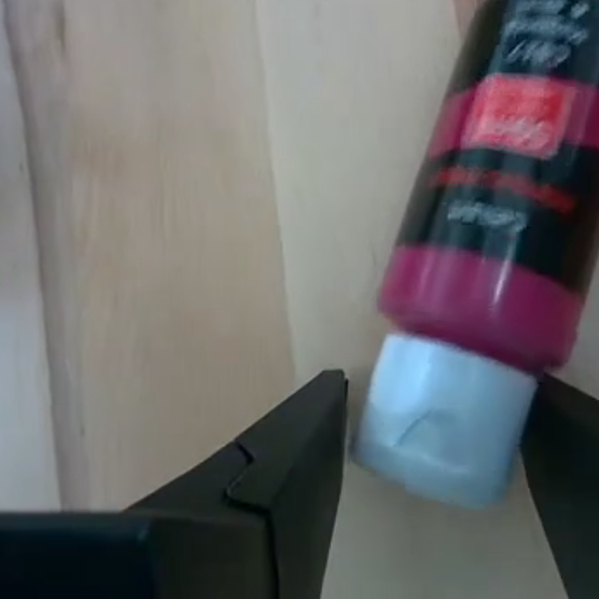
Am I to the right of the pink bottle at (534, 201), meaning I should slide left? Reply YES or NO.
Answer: NO
